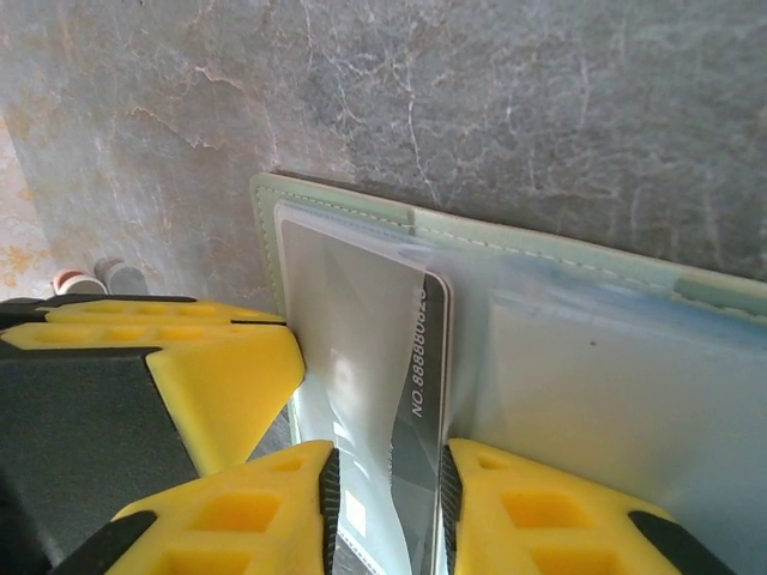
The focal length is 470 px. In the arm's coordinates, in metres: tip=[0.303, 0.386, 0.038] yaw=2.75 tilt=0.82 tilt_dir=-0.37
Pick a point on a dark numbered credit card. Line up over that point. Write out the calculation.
Dark numbered credit card: at (430, 361)
Spot straight below the gripper: (418, 438)
Gap right in the image ≈ 0.001 m
Gap up in the image ≈ 0.020 m
Image right, in the arm's axes = (cos(yaw), sin(yaw)) = (cos(2.75), sin(2.75)) = (-0.924, 0.382)
Image up, in the arm's axes = (-sin(yaw), cos(yaw)) = (-0.382, -0.924)
Move = gap right × image right + gap up × image up = 0.001 × (-0.924, 0.382) + 0.020 × (-0.382, -0.924) = (-0.009, -0.018) m
New position = tip + move = (0.303, 0.386) + (-0.009, -0.018) = (0.294, 0.368) m
Length of the move = √((-0.009)² + (-0.018)²) = 0.02012 m
Lined up before moving (within 0.02 m)? 0.02012 ≥ 0.02, so no
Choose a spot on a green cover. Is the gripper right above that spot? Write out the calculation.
Green cover: at (563, 254)
Spot straight below the gripper: (418, 438)
Gap right in the image ≈ 0.021 m
Gap up in the image ≈ 0.046 m
Image right, in the arm's axes = (cos(yaw), sin(yaw)) = (cos(2.75), sin(2.75)) = (-0.924, 0.382)
Image up, in the arm's axes = (-sin(yaw), cos(yaw)) = (-0.382, -0.924)
Move = gap right × image right + gap up × image up = 0.021 × (-0.924, 0.382) + 0.046 × (-0.382, -0.924) = (-0.037, -0.034) m
New position = tip + move = (0.303, 0.386) + (-0.037, -0.034) = (0.266, 0.352) m
Length of the move = √((-0.037)² + (-0.034)²) = 0.050 m
Lined up (within 0.02 m)? 0.050 ≥ 0.02, so no
